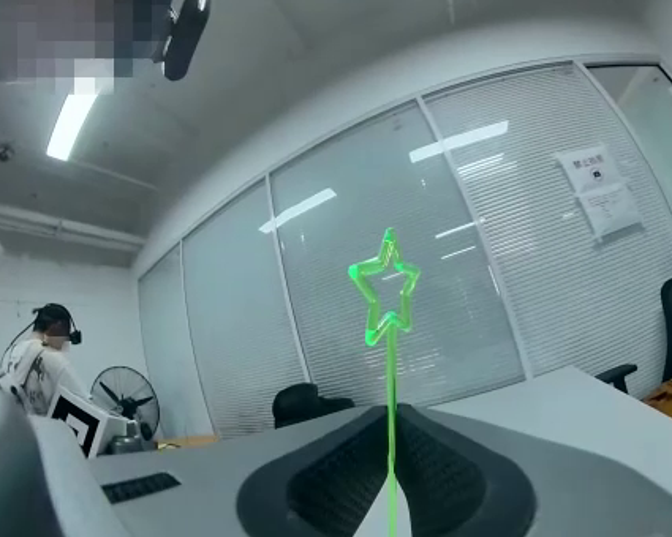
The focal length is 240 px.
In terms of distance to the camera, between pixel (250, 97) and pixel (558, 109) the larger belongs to pixel (250, 97).
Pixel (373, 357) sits 43.6 inches from the camera.
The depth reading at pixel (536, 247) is 32.5 inches.
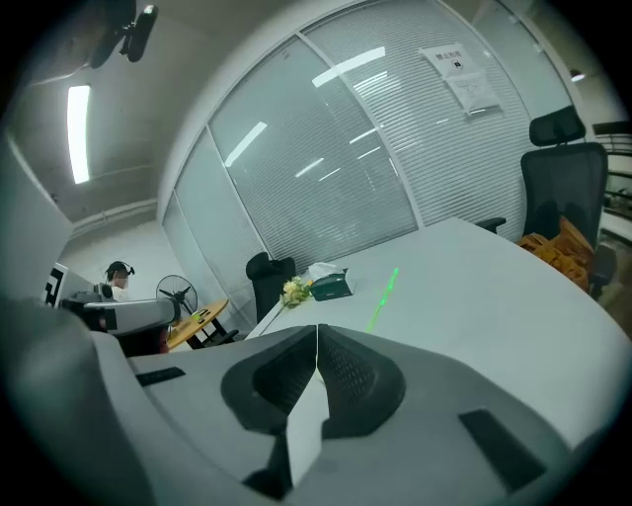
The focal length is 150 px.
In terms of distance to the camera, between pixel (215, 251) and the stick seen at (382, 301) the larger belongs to pixel (215, 251).
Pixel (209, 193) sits 48.5 inches from the camera.
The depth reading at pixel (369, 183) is 30.0 inches.
